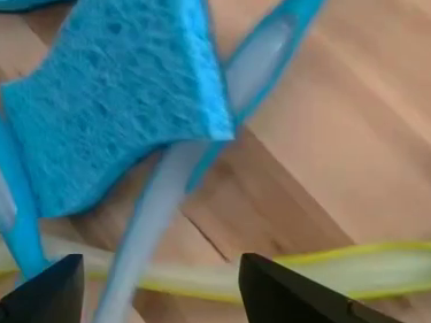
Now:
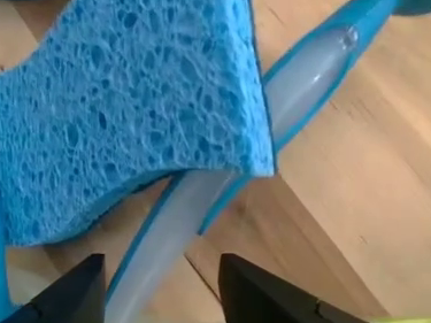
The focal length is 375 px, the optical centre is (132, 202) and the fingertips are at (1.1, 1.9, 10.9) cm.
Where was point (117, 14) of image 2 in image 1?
[106, 24]
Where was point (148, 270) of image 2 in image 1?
[150, 227]
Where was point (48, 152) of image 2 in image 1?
[65, 140]
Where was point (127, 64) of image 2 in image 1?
[117, 65]
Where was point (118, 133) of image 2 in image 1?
[115, 119]
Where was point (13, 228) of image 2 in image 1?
[43, 204]
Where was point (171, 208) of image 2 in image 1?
[164, 174]
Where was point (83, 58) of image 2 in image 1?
[83, 61]
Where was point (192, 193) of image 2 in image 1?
[179, 159]
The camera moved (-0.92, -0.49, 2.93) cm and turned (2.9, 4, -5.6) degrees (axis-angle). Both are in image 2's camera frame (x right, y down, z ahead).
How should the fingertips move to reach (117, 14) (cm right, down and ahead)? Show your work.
Match in image 1: (106, 24)
Lens distortion: small
Corrected for the turn = (106, 24) rotated by (-2.9, -4, 5.6) degrees = (97, 43)
Disparity in y = 43 - 14 = 29 px
Pixels from centre = 43 - 202 = -159 px
Depth = (focal length * move down - pixels from centre * move ahead) / disparity = (375 * (-0.49) - (-159) * 2.93) / 29 = (-183.75 - (-465.87)) / 29 = 282.12 / 29 = 9.7 cm
Right of the camera = (x - centre x) * depth / focal length = (117 - 132) * 9.7 / 375 = -0.4 cm
Down from the camera = (y - centre y) * depth / focal length = (14 - 202) * 9.7 / 375 = -4.9 cm
From the fingertips = (right, down, depth) - fingertips = (-0.4, -4.9, 9.7) - (1.1, 1.9, 10.9) = (-1.5, -6.8, -1.2) cm
Would closing now pinch that exact spot? no
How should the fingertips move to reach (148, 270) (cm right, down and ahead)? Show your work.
Match in image 1: (150, 227)
Lens distortion: small
Corrected for the turn = (150, 227) rotated by (-2.9, -4, 5.6) degrees = (120, 246)
Disparity in x = 120 - 148 = -28 px
Pixels from centre = 120 - 132 = -12 px
Depth = (focal length * move right - pixels from centre * move ahead) / disparity = (375 * (-0.92) - (-12) * 2.93) / (-28) = (-345 - (-35.16)) / (-28) = -309.84 / (-28) = 11.1 cm
Right of the camera = (x - centre x) * depth / focal length = (148 - 132) * 11.1 / 375 = 0.5 cm
Down from the camera = (y - centre y) * depth / focal length = (270 - 202) * 11.1 / 375 = 2.0 cm
From the fingertips = (right, down, depth) - fingertips = (0.5, 2.0, 11.1) - (1.1, 1.9, 10.9) = (-0.6, 0.1, 0.2) cm
Would closing now pinch that exact spot? yes
